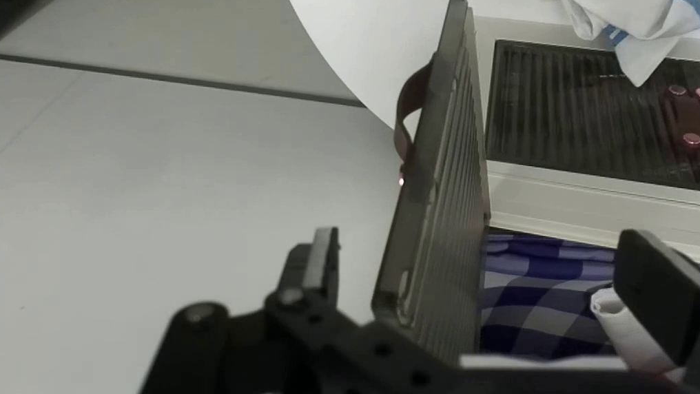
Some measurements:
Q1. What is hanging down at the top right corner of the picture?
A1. It is a white cloth with blue stripes.

Q2. Hey, which is nearer the camera, the spot at <72, 29> or the spot at <594, 42>?
A2. The spot at <594, 42>.

Q3. Report the depth value at the blue checked cloth at <538, 301>. Measure in cm. A rough figure will do. Write numbers in words.
A3. Forty-eight centimetres.

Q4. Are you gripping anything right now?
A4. No, your jaws are apart and don't appear to be gripping anything.

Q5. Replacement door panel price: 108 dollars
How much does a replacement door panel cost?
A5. A replacement door panel costs 108 dollars.

Q6. What's the spatial distance between the blue checked cloth at <538, 301> and the spot at <8, 65> in cm? A rough figure will do. Write numbers in words.
A6. One hundred twenty-eight centimetres.

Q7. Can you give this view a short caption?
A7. Open ribbed door beside checked fabric

